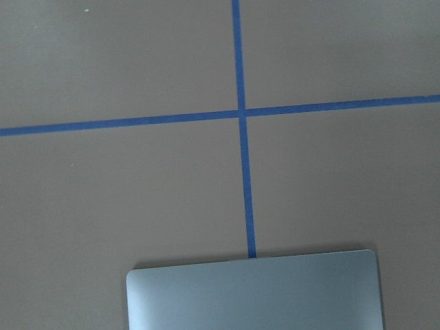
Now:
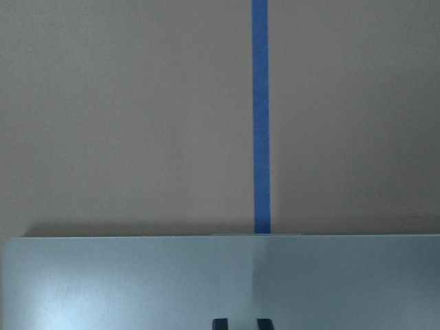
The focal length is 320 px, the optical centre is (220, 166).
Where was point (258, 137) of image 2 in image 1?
[247, 210]
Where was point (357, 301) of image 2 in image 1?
[300, 286]
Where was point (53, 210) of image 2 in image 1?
[148, 254]
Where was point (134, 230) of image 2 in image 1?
[190, 261]
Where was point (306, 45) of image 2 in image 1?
[267, 163]
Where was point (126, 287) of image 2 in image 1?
[189, 289]
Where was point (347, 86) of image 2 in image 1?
[288, 182]
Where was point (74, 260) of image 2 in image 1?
[162, 279]
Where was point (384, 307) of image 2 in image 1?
[313, 288]
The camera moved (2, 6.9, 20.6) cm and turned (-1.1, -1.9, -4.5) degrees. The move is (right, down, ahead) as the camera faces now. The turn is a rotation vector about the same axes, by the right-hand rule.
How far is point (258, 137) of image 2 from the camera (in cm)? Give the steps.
Match in image 1: (247, 210)
Lens distortion: small
With the camera's turn undone = (247, 210) rotated by (1.1, 1.9, 4.5) degrees = (254, 206)
Parallax in y = 206 - 137 = 69 px
Pixels from centre = 206 - 166 = 40 px
Depth = (focal length × move down - pixels from centre × move ahead) / parallax = (320 × 6.9 - 40 × 20.6) / 69 = (2208 - 824) / 69 = 1384 / 69 = 20.1 cm
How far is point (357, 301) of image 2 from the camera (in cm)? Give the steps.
Match in image 1: (300, 286)
Lens distortion: small
With the camera's turn undone = (300, 286) rotated by (1.1, 1.9, 4.5) degrees = (301, 286)
Parallax in x = 301 - 357 = -56 px
Pixels from centre = 301 - 220 = 81 px
Depth = (focal length × move right - pixels from centre × move ahead) / parallax = (320 × 2 - 81 × 20.6) / (-56) = (640 - 1668.6) / (-56) = -1028.6 / (-56) = 18.4 cm
